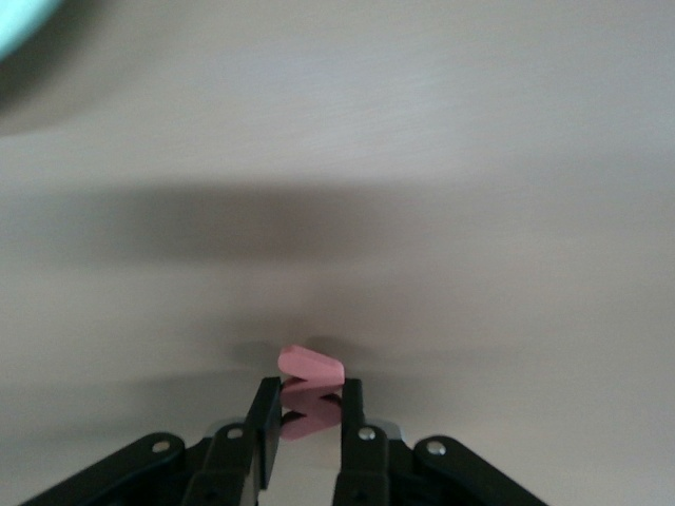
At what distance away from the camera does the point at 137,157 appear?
0.149m

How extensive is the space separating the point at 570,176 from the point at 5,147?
0.695 ft

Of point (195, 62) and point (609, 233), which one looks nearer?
point (195, 62)

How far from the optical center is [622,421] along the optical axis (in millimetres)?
183

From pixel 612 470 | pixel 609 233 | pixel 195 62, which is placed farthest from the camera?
pixel 612 470

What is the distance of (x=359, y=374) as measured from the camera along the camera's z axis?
0.171 m

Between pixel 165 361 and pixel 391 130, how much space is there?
5.04 inches

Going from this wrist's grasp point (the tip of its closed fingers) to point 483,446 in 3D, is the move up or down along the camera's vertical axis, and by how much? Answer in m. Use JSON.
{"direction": "down", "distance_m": 0.026}

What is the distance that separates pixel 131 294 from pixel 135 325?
1.3 cm

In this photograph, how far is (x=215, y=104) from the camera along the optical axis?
0.483 feet

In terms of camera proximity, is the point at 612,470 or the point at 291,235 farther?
the point at 612,470

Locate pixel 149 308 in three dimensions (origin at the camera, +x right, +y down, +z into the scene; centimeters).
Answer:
(-7.5, 2.1, 16.0)

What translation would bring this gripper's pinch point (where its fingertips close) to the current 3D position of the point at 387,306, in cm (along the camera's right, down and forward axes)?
(3.0, -3.9, 0.2)

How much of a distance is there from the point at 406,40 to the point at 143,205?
4.50 inches

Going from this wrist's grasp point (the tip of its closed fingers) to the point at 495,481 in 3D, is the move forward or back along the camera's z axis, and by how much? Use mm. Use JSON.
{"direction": "back", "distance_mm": 67}

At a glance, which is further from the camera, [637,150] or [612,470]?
[612,470]

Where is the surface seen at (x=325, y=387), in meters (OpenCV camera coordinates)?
(-0.005, 0.048, 0.148)

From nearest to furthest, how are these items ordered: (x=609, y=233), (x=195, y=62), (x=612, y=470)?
(x=195, y=62) → (x=609, y=233) → (x=612, y=470)

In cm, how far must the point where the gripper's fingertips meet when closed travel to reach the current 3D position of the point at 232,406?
3.5

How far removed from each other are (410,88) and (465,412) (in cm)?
13.7

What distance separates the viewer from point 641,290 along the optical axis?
171 millimetres

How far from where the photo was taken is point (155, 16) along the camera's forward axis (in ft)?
0.461

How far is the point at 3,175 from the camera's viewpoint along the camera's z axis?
148 millimetres

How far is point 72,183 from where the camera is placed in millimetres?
150

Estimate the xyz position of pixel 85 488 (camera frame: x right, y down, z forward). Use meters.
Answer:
(-0.059, 0.055, 0.094)

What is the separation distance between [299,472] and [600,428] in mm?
138

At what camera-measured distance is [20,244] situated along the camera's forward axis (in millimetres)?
153
